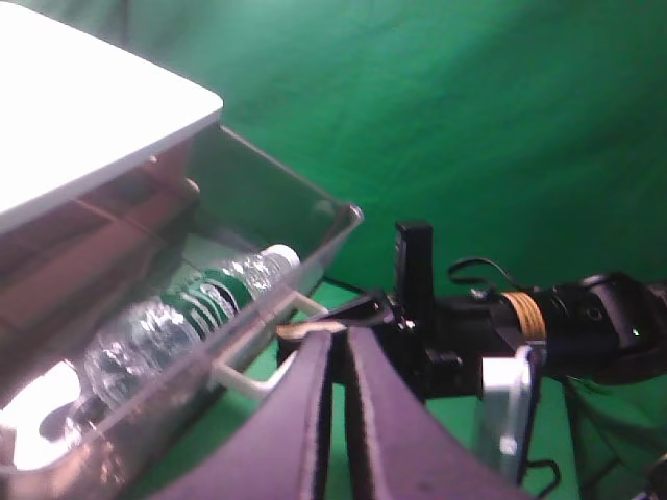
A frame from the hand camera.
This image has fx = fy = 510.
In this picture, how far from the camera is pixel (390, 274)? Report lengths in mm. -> 768 mm
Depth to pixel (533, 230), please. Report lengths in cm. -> 66.2 cm
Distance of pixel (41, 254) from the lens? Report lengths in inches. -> 12.3 in
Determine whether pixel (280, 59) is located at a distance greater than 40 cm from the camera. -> yes
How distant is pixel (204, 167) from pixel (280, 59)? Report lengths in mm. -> 205 mm
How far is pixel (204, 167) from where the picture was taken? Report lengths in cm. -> 48.6 cm
